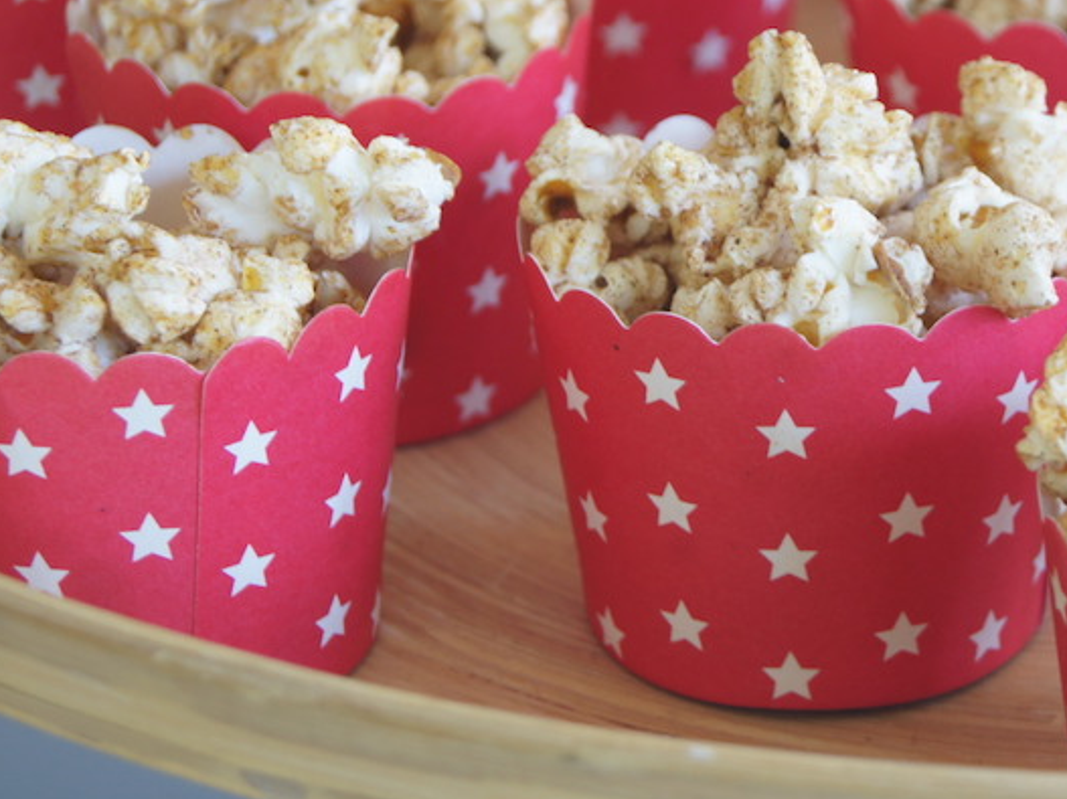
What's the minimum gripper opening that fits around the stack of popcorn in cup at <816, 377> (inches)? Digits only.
3.0
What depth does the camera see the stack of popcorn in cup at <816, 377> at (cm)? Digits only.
44.3
